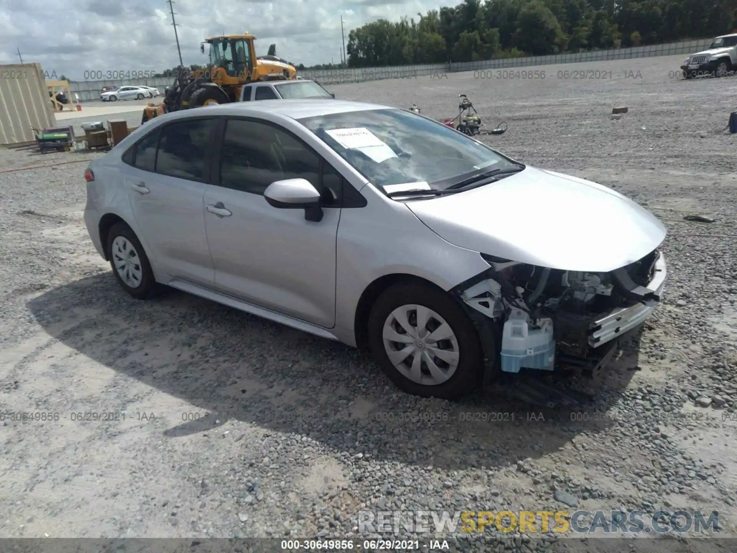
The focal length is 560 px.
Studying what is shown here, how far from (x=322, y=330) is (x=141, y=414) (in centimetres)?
121

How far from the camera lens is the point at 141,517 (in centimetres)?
261

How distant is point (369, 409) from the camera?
3.30 meters

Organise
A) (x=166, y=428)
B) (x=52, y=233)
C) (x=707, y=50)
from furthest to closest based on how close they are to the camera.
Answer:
(x=707, y=50)
(x=52, y=233)
(x=166, y=428)

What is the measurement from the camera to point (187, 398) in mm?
3533

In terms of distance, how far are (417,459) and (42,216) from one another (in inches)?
310

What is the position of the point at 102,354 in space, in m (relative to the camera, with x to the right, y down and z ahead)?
(-1.99, 0.58, 4.18)

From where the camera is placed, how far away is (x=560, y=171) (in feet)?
30.5

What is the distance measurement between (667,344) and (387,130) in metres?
2.41

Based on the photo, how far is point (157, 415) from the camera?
3.38 m

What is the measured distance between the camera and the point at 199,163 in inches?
167

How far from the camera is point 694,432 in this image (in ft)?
9.57

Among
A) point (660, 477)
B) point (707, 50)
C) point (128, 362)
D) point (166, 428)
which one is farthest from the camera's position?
point (707, 50)

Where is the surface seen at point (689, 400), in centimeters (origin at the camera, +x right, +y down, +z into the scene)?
(182, 71, 317)

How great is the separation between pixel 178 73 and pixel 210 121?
18238 millimetres

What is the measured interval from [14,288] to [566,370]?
5250 mm

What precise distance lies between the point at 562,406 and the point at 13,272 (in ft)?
18.8

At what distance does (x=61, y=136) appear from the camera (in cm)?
1659

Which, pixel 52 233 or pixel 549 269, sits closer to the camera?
pixel 549 269

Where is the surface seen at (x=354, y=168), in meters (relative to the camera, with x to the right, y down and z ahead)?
(-0.09, -0.67, 3.44)

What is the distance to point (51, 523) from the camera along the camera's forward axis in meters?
2.61

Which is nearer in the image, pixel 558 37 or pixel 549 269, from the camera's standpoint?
pixel 549 269

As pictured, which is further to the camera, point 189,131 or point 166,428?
point 189,131
